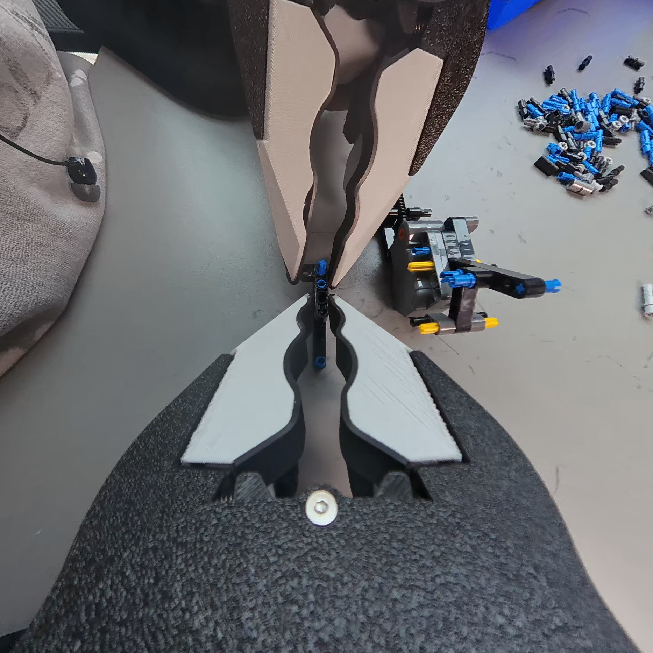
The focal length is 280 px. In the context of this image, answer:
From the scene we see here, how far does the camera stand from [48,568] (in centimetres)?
12.3

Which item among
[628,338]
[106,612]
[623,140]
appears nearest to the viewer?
[106,612]

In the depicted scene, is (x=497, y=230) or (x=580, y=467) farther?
(x=497, y=230)

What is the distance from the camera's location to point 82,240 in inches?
5.87

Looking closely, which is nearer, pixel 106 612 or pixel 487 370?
pixel 106 612

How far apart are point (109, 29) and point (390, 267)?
0.243 metres

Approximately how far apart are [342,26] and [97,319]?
0.180m

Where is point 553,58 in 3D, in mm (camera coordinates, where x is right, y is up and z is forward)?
(209, 247, 260)

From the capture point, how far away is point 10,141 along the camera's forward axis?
0.415 ft

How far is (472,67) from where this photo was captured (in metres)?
0.113

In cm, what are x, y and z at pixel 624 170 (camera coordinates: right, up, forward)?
(24.8, 13.0, 23.5)

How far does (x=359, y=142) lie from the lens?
14.8cm

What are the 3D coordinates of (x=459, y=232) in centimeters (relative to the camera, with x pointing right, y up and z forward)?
(7.1, 5.0, 15.1)

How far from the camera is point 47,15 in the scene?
257 millimetres

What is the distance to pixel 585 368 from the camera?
0.185 metres

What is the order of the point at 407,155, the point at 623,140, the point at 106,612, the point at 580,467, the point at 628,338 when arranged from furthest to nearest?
the point at 623,140
the point at 628,338
the point at 580,467
the point at 407,155
the point at 106,612

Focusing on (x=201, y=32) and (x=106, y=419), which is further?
(x=201, y=32)

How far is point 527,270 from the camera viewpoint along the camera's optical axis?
0.198 metres

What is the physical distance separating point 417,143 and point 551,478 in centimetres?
19.5

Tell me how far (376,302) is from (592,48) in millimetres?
349

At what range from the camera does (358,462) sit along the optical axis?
7.4cm

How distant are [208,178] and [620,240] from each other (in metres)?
0.304

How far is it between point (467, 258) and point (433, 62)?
0.273 ft
